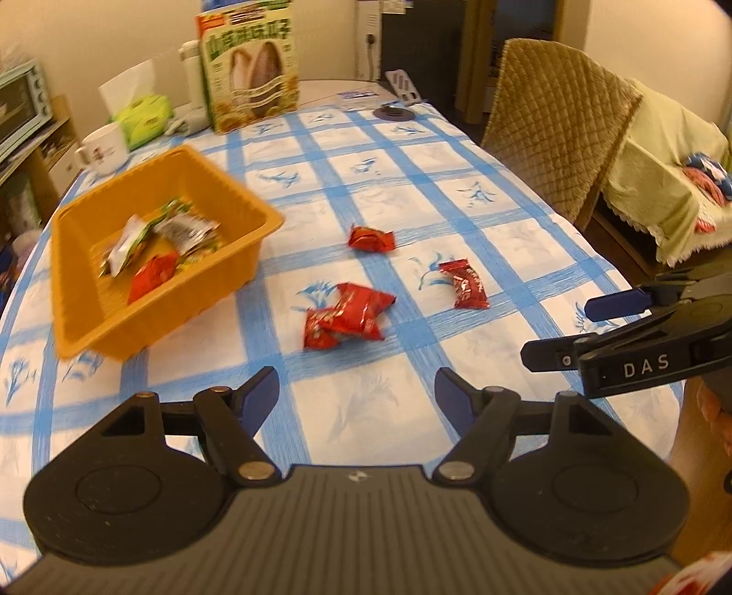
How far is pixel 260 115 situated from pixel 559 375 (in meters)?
0.652

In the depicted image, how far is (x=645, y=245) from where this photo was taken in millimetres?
1378

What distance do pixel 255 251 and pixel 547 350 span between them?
23.3cm

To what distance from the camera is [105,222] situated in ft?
1.147

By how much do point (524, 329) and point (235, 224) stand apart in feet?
0.943

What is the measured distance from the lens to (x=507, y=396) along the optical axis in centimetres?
8.9

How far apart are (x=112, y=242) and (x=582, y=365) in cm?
48.0

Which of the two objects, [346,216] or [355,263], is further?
[346,216]

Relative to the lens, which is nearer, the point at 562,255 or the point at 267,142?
the point at 562,255

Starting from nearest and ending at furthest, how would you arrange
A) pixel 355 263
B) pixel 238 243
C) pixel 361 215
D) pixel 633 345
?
pixel 633 345, pixel 238 243, pixel 355 263, pixel 361 215

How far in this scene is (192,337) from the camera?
265mm

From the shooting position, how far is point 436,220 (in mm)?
373

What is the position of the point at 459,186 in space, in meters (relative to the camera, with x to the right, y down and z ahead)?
(0.137, -0.137, 0.428)

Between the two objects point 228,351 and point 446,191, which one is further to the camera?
point 446,191

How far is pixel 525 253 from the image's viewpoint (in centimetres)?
33.7

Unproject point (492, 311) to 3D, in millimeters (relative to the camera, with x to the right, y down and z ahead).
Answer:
(121, 19, 286)

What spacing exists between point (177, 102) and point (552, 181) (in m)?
1.326

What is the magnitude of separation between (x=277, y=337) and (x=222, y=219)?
156 millimetres

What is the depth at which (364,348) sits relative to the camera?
0.260 metres

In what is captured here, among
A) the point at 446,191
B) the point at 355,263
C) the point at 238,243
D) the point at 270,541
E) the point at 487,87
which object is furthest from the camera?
the point at 487,87

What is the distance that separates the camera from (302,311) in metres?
0.284

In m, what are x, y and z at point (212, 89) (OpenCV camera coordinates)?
(-0.254, -0.352, 0.485)

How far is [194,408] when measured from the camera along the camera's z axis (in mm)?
84
